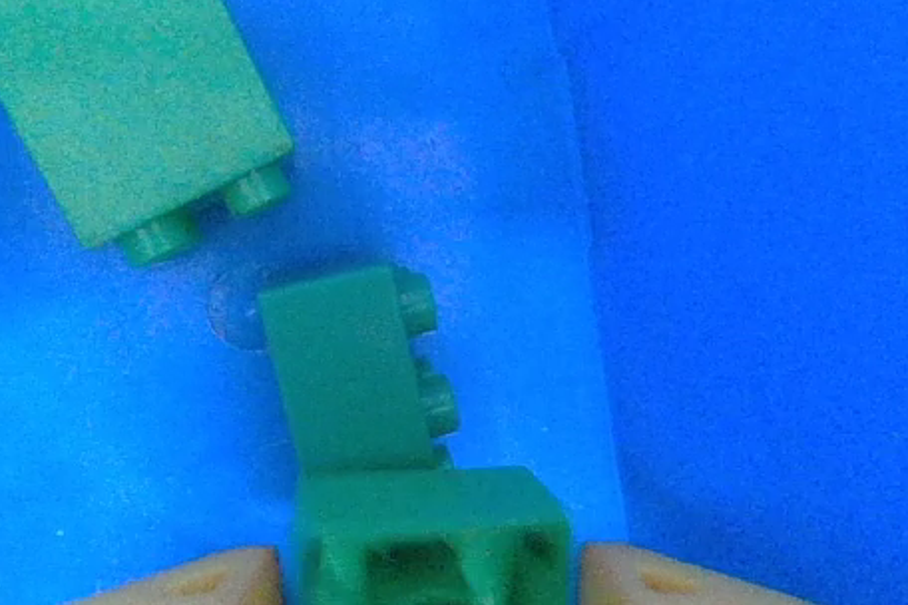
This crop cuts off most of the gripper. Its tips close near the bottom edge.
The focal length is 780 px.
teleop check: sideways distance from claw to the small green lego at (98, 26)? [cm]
left: 4.3
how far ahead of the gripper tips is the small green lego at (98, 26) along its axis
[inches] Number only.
1.5
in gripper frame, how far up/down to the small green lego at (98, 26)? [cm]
up: 6.0
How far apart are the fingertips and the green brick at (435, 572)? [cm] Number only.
1.2
